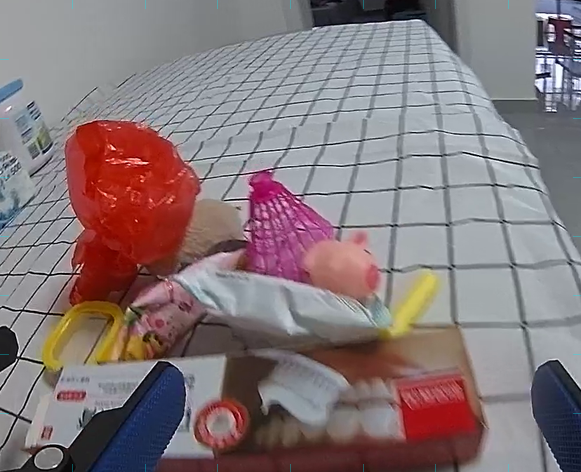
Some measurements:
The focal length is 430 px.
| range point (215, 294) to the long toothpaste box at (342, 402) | 0.080 m |
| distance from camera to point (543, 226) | 0.265 m |
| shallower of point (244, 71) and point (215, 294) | point (215, 294) |
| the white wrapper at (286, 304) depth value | 0.190 m |
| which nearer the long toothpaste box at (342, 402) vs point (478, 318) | the long toothpaste box at (342, 402) |
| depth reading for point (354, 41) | 0.826 m |
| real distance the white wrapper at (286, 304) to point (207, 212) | 0.133 m |
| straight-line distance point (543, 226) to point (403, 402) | 0.191 m |
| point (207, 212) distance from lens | 0.301 m |
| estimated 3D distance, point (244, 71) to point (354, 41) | 0.240 m |
